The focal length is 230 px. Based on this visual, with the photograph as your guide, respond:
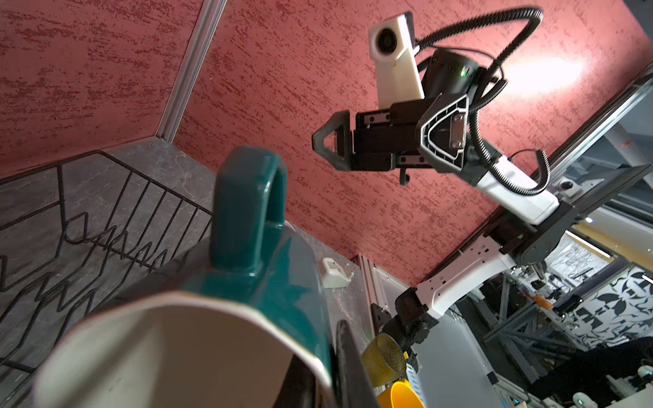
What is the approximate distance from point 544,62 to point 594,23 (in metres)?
0.12

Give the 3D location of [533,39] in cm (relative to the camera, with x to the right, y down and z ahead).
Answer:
(53.8, -40.1, 60.3)

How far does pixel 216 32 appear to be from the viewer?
60.5 cm

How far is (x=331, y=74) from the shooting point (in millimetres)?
641

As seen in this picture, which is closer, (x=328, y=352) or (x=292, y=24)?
(x=328, y=352)

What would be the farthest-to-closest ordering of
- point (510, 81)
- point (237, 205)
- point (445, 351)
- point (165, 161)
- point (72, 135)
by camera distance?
1. point (445, 351)
2. point (510, 81)
3. point (165, 161)
4. point (72, 135)
5. point (237, 205)

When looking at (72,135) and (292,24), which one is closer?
(72,135)

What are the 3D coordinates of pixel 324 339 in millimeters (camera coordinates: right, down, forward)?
(-1, 38, 71)

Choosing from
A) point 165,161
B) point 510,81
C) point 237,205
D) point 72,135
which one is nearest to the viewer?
point 237,205

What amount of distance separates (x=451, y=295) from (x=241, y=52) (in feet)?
2.49

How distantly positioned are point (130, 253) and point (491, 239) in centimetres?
65.9

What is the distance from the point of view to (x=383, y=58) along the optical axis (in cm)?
23.7

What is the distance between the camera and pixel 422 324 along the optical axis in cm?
50.3

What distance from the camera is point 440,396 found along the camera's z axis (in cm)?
56.8

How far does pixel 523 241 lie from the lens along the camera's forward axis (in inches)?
16.94

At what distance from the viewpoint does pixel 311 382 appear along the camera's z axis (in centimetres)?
6.6

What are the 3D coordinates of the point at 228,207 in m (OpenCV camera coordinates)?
(-0.028, 0.001, 0.066)

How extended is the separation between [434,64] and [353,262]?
0.63m

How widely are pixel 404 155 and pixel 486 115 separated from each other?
23.16 inches

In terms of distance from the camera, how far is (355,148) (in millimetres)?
290

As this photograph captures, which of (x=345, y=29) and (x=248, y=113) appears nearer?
(x=345, y=29)

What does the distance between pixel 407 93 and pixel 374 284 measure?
0.64m

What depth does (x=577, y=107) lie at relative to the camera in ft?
2.19
